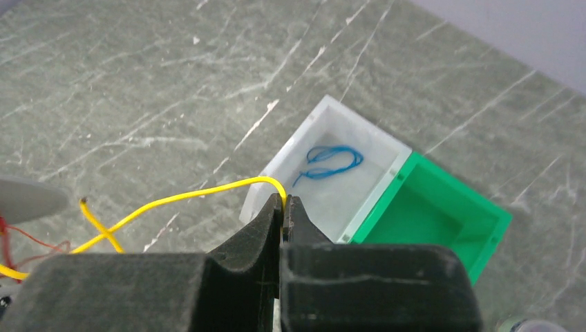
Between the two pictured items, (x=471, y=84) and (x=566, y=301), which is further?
(x=471, y=84)

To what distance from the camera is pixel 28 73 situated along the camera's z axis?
1.606 ft

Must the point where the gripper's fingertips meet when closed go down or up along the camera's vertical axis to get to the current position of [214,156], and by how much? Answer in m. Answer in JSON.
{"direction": "up", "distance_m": 0.030}

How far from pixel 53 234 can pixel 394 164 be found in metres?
0.460

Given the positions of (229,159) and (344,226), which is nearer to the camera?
(344,226)

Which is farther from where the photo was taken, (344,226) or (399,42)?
(399,42)

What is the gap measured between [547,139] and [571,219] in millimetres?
110

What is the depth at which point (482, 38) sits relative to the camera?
46.1cm

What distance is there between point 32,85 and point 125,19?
7.25 inches

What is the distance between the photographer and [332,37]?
1.572 feet

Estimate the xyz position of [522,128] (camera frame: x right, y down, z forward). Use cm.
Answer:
(31.7, -5.1, 41.9)

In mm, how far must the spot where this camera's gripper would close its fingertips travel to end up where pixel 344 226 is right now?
256

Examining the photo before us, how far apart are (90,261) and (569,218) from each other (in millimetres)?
510

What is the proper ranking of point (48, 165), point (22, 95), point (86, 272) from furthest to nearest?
point (22, 95) → point (48, 165) → point (86, 272)

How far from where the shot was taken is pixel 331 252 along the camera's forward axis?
0.035 metres

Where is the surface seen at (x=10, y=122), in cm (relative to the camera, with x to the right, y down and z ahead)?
(-45.0, -6.6, 46.4)

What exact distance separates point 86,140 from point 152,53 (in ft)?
0.560

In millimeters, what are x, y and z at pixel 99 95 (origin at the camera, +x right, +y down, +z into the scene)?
(-315, -110, 470)

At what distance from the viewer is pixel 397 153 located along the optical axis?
340mm

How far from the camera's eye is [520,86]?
43.7cm

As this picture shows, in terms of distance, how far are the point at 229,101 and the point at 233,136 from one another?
0.059 meters

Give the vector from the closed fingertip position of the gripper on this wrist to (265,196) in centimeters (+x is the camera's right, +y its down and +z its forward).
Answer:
(-3.4, 1.9, 21.3)

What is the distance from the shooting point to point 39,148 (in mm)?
448

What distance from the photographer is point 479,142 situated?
41.6 centimetres

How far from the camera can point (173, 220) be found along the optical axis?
40.6cm

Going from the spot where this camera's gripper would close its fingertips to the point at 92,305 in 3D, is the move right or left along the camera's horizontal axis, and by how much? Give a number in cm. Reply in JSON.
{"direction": "left", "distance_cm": 1.6}

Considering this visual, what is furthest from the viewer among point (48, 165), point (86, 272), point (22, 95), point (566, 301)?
point (22, 95)
